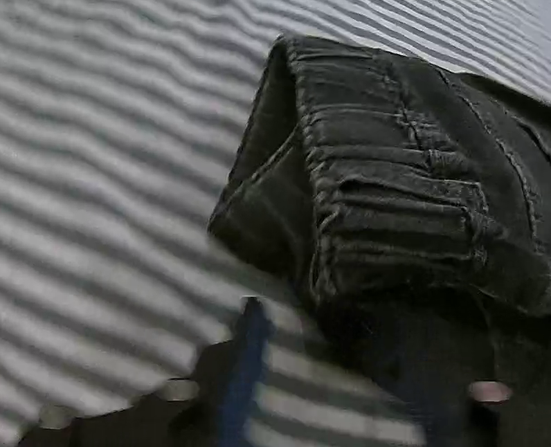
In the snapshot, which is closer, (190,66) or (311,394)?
(311,394)

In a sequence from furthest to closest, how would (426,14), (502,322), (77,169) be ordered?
(426,14), (77,169), (502,322)

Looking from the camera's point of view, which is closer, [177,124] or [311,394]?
[311,394]

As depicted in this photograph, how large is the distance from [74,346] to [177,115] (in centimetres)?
12.0

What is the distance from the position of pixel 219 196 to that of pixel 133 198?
0.039m

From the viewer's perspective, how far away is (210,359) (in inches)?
3.50

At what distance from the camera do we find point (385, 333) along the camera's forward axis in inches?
5.45

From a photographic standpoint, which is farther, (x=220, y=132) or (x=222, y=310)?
(x=220, y=132)

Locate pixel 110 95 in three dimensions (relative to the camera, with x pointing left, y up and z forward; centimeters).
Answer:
(8.7, 6.5, 20.3)

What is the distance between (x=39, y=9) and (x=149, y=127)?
0.131 meters

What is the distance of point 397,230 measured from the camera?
11.7 centimetres

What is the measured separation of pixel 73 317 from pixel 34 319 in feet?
0.057

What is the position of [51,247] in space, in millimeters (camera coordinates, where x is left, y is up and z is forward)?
(97, -11, 166)

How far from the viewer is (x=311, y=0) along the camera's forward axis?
279mm

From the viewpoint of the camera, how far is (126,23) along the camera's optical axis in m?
0.228

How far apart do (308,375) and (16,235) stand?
5.47 inches

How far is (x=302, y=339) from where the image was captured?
6.82 inches

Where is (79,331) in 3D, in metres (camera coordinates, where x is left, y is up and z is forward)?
(0.079, -0.043, 0.155)

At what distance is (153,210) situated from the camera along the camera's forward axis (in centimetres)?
18.2

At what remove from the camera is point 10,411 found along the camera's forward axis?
5.24 inches

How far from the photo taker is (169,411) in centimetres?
7.3

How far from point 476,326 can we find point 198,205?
0.416 ft

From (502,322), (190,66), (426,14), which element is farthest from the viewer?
(426,14)
